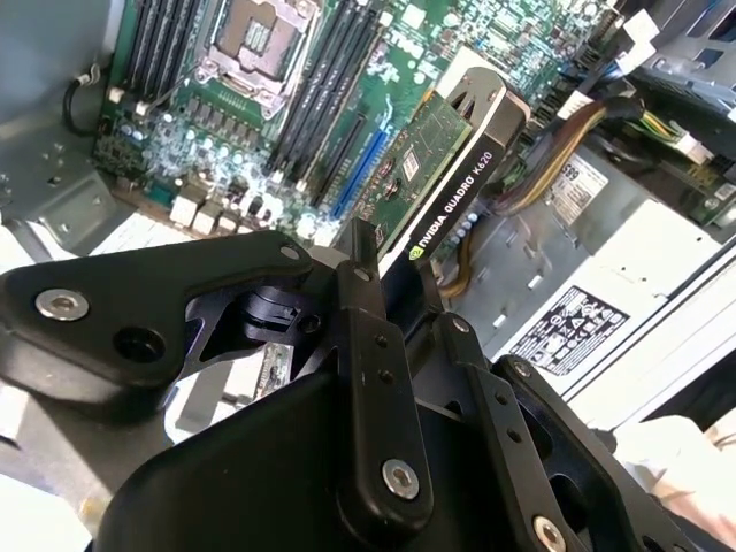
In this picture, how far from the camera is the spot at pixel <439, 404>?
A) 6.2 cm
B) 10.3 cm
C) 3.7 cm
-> B
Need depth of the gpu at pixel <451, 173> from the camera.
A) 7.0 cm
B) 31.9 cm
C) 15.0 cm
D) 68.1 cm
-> C
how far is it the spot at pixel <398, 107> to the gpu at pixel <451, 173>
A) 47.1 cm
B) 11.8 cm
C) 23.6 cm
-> C
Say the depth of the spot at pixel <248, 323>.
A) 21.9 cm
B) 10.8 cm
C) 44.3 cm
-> B
